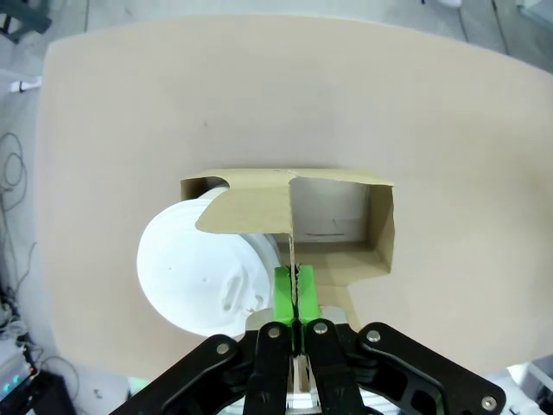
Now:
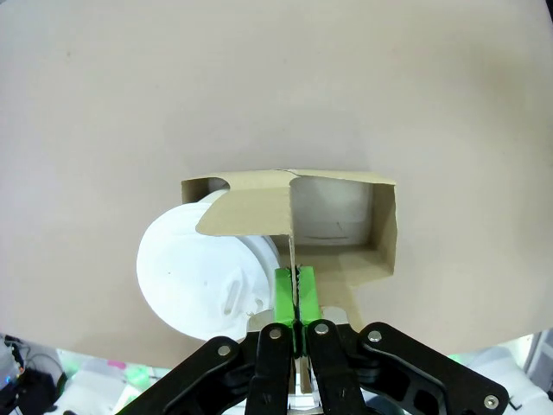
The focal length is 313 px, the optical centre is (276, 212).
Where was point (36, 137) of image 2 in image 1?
[160, 199]
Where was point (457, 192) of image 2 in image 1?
[497, 267]
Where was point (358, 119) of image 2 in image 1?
[445, 219]
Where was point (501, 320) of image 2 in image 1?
[512, 351]
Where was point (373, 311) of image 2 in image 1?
[434, 347]
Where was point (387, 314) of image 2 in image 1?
[442, 349]
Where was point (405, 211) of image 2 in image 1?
[464, 281]
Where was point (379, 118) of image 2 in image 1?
[458, 218]
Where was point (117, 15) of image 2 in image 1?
[255, 93]
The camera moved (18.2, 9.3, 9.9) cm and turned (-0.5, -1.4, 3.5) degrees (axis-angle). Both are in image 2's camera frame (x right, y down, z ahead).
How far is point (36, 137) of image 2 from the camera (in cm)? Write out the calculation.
Match in image 1: (160, 199)
Lens distortion: too large to triangulate
Depth ≈ 34.6 cm
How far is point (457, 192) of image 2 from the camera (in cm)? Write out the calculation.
Match in image 1: (497, 267)
Lens distortion: too large to triangulate
Depth ≈ 33.6 cm
